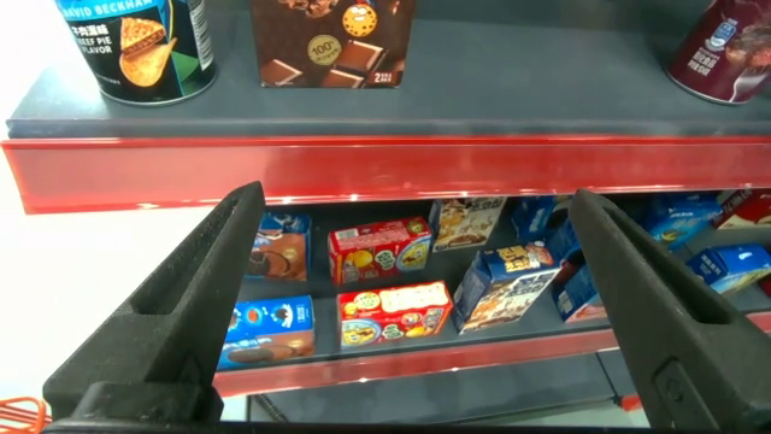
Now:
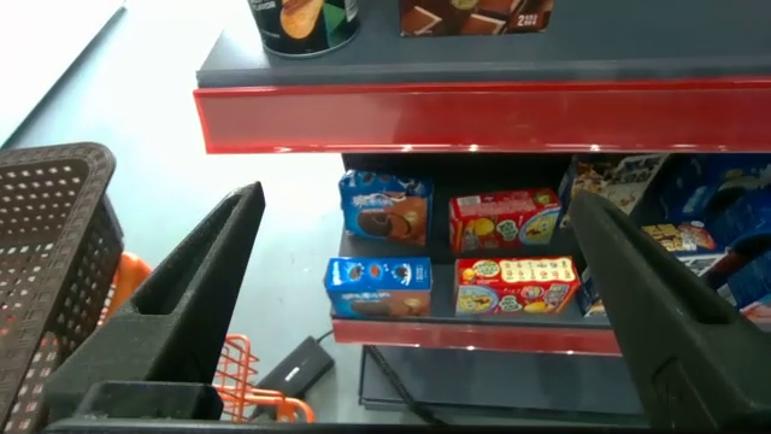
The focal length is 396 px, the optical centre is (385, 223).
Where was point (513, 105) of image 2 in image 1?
[375, 157]
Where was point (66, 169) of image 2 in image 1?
out of view
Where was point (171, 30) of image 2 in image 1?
out of view
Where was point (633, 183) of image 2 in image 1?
[489, 209]
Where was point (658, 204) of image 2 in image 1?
[510, 225]
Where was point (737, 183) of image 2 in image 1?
[565, 205]
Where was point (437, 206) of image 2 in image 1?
[316, 241]
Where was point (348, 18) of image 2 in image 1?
[202, 67]
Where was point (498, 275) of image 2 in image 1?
[378, 306]
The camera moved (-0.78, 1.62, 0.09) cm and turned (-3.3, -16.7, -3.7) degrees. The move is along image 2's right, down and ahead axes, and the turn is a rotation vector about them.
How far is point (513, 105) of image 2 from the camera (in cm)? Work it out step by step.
Match in image 1: (375, 157)
Lens distortion: small
Corrected for the turn = (375, 157) rotated by (3.3, 16.7, 3.7) degrees = (499, 134)
Disparity in y = 134 - 105 = 29 px
Pixels from centre = 134 - 223 = -89 px
Depth = (focal length * move down - pixels from centre * move ahead) / disparity = (396 * 1.62 - (-89) * 0.09) / 29 = (641.52 - (-8.01)) / 29 = 649.53 / 29 = 22.4 cm
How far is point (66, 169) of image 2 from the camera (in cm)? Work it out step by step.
Match in image 1: out of view, so can't triangulate
Estimated depth ~ 29.7 cm
